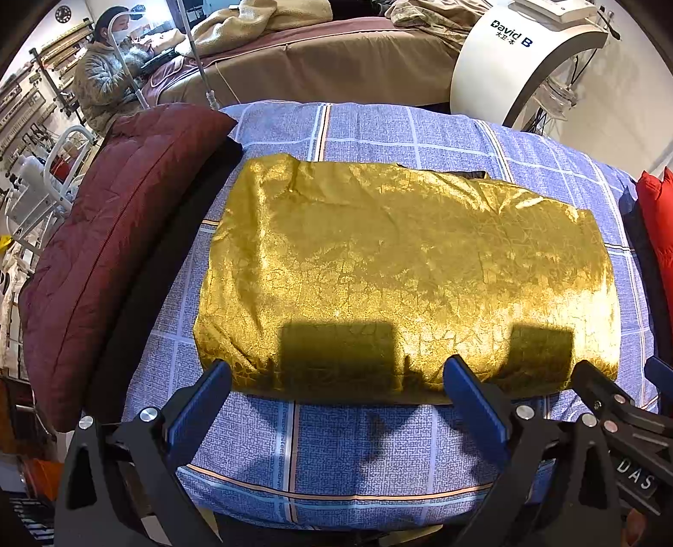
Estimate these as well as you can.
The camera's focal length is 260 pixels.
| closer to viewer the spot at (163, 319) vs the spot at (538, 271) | The spot at (538, 271). |
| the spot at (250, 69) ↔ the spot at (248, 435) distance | 1096 millimetres. |
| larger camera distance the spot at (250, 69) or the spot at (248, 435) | The spot at (250, 69). |
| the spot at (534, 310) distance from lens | 194 millimetres. |
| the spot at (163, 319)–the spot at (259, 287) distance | 177 millimetres. |
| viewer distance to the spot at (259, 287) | 228 millimetres. |
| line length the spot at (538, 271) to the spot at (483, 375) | 122 millimetres. |
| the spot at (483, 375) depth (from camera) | 185 millimetres. |
